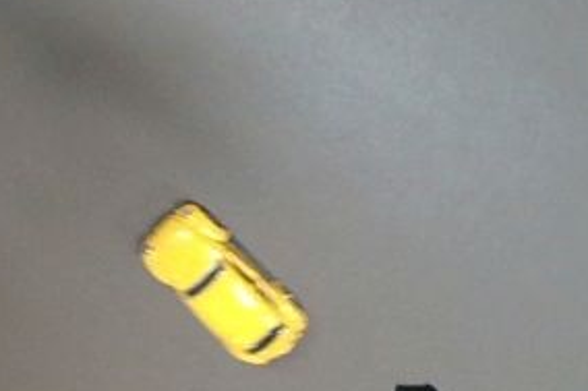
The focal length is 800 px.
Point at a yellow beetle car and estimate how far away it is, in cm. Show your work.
Pixel: (239, 301)
Endpoints: (159, 221), (289, 351)
Size in the image = sqrt((289 - 159)**2 + (351 - 221)**2) = 184 px
Physical size ~ 10.7 cm
Distance = focal length * physical size / size in the image = 800 * 10.7 / 184 = 46.5 cm
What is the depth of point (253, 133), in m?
0.47
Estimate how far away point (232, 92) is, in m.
0.47
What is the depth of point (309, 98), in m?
0.47
